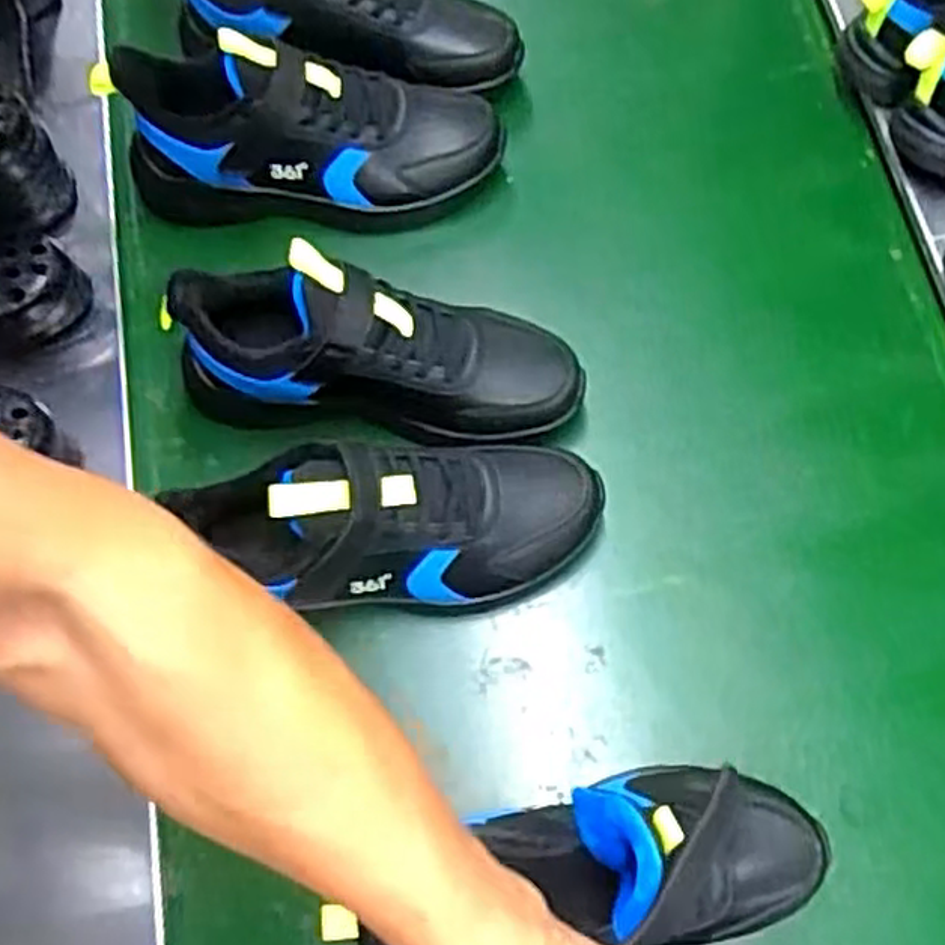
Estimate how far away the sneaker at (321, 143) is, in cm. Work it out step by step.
Edge pixels: (94, 94), (494, 106)
Real span parallel to the image plane ≈ 28.6 cm
Apparent span = √((494 − 94)² + (106 − 94)²) = 400 px
Focal length ≈ 970 px
Distance from the camera = focal length × real span / apparent span = 970 × 28.6 / 400 = 69.4 cm
